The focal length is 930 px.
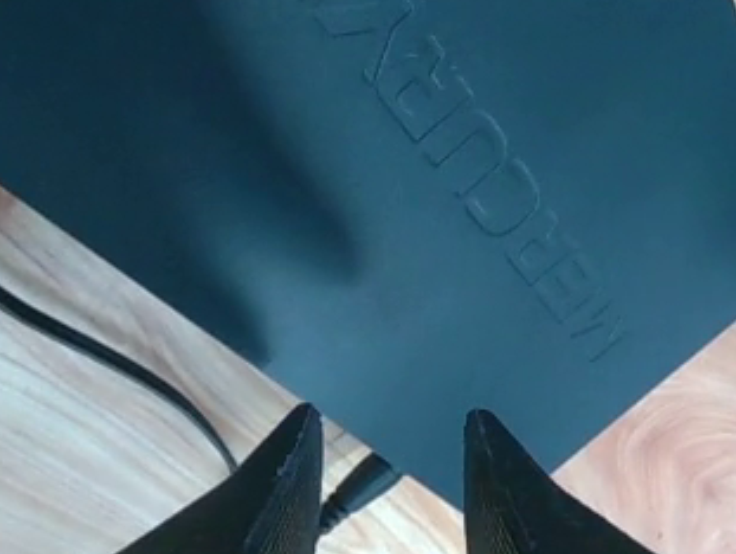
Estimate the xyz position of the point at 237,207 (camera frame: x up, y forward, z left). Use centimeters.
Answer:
(1.0, 13.2, 1.8)

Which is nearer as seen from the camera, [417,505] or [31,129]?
[31,129]

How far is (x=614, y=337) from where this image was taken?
189 millimetres

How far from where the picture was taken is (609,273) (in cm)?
17.6

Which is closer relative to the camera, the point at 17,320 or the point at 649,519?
the point at 17,320

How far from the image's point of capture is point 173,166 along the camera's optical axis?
0.12 m

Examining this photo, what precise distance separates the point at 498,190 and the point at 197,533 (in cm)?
8.2

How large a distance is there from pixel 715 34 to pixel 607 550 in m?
0.10

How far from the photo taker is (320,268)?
0.14 meters

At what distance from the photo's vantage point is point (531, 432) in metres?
0.20

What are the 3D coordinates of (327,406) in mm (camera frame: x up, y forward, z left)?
(-23, 165, 7)

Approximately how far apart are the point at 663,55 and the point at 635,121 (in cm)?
1.2

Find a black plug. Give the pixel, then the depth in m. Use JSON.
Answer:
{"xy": [353, 486], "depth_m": 0.200}

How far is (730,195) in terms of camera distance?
0.583ft

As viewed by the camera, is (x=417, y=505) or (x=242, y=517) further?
(x=417, y=505)

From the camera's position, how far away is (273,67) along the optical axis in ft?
0.40

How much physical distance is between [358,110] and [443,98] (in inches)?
0.54

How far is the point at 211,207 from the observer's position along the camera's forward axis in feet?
0.43
